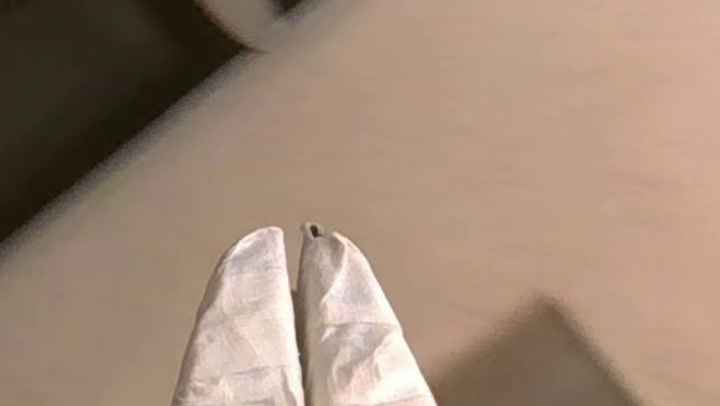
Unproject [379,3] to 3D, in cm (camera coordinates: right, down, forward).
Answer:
(0.9, -12.1, 52.1)

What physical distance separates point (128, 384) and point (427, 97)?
0.822 ft

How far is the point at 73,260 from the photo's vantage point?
513 mm

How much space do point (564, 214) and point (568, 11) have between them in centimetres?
11.8

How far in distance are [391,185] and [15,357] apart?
10.64 inches

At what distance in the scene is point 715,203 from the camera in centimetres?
44.9

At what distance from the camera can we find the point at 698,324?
1.418ft

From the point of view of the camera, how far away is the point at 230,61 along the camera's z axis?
0.51m

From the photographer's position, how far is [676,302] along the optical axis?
43.7 cm

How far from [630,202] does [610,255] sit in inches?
1.20

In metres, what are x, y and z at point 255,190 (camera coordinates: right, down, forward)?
(-0.065, -0.008, 0.501)

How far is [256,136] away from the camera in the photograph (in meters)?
0.51

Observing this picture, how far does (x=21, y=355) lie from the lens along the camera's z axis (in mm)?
499

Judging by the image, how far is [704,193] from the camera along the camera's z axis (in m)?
0.45

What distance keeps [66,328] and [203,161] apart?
142mm

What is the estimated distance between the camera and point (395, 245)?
1.540ft

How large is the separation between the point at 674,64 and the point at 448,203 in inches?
5.40

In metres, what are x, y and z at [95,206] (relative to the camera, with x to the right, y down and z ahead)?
(-0.177, 0.001, 0.523)
